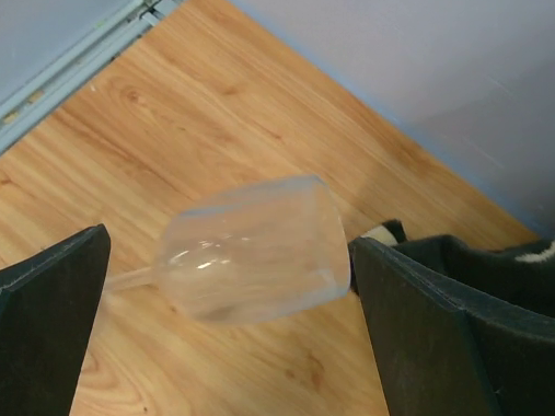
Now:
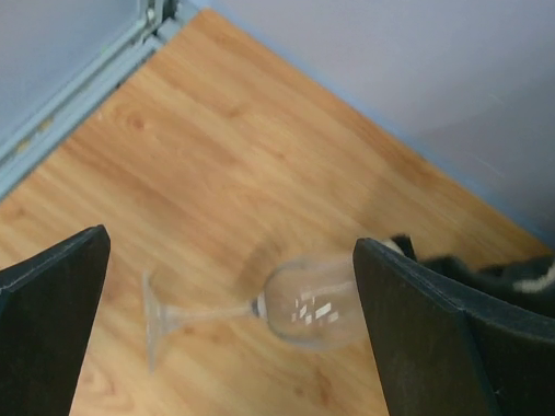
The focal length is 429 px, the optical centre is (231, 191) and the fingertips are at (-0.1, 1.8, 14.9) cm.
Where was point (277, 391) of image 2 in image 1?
[268, 373]
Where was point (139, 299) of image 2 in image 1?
[127, 273]
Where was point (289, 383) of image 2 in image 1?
[280, 365]
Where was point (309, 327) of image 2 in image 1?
[301, 309]
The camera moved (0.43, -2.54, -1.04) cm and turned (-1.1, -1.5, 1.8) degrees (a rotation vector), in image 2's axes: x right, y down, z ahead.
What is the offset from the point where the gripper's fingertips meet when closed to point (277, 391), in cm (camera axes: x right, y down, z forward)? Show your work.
In image 1: (268, 373)
Lens distortion: small
Without the rotation = (268, 373) rotated by (1.1, 1.5, -1.8) degrees = (285, 362)
Disparity in y = 362 - 391 = -29 px
Pixels from centre = 362 - 191 = 171 px
Depth = (focal length * move down - pixels from centre * move ahead) / disparity = (429 * (-2.54) - 171 * (-1.04)) / (-29) = (-1089.66 - (-177.84)) / (-29) = -911.82 / (-29) = 31.4 cm
Right of the camera ≈ 3.4 cm
Down from the camera ≈ 14.8 cm
Offset = (right, down, depth) - fingertips = (3.4, 14.8, 31.4) - (-0.1, 1.8, 14.9) = (3.5, 13.0, 16.5) cm
Between the fingers? no
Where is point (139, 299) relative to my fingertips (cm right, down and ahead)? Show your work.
In image 1: (127, 273)
Lens distortion: small
Without the rotation = (127, 273) rotated by (1.1, 1.5, -1.8) degrees = (142, 267)
Disparity in y = 267 - 299 = -32 px
Pixels from centre = 267 - 191 = 76 px
Depth = (focal length * move down - pixels from centre * move ahead) / disparity = (429 * (-2.54) - 76 * (-1.04)) / (-32) = (-1089.66 - (-79.04)) / (-32) = -1010.62 / (-32) = 31.6 cm
Right of the camera = (x - centre x) * depth / focal length = (139 - 231) * 31.6 / 429 = -6.8 cm
Down from the camera = (y - centre y) * depth / focal length = (299 - 191) * 31.6 / 429 = 8.0 cm
Offset = (right, down, depth) - fingertips = (-6.8, 8.0, 31.6) - (-0.1, 1.8, 14.9) = (-6.7, 6.2, 16.7) cm
Between the fingers? no
